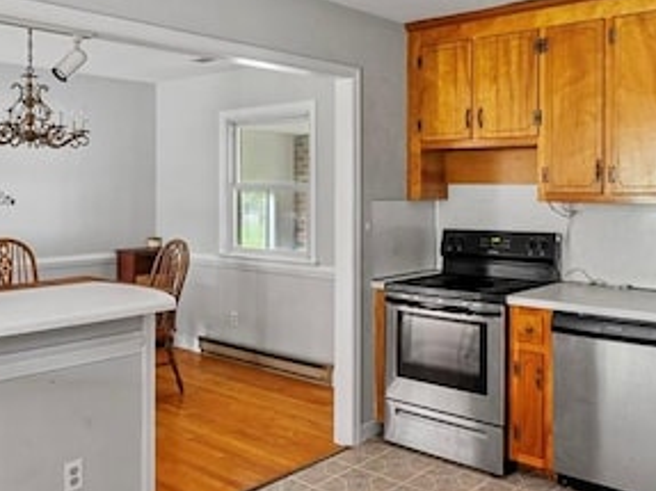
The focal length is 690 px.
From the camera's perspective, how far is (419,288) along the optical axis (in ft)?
12.8

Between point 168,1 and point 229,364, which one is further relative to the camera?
point 229,364

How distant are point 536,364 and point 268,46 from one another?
6.85 ft

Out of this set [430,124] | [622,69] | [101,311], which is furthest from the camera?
[430,124]

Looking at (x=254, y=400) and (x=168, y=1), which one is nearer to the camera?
(x=168, y=1)

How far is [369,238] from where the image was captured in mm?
4133

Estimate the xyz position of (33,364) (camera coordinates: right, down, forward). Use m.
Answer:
(-1.12, 0.44, 2.74)

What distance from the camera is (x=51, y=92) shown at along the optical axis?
627 centimetres

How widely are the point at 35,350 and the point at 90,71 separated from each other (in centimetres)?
418

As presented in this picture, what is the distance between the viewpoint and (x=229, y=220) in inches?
248

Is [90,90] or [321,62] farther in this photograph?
[90,90]

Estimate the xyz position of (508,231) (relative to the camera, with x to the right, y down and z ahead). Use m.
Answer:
(1.11, -0.09, 4.20)

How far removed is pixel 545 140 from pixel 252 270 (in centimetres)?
305

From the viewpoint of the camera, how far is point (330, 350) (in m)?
5.48

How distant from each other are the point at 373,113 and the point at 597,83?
4.22 feet

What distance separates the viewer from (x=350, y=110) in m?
3.97

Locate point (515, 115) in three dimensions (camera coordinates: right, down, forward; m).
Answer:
(1.07, -0.75, 3.83)

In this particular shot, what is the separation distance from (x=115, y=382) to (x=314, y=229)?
2.76m

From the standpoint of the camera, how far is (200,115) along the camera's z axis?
6.52 metres

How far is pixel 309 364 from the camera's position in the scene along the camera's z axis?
5.61 metres

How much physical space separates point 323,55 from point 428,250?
1497 mm

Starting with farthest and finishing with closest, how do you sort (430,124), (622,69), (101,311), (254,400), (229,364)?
(229,364)
(254,400)
(430,124)
(622,69)
(101,311)

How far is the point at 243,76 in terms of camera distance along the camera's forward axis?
6.00m
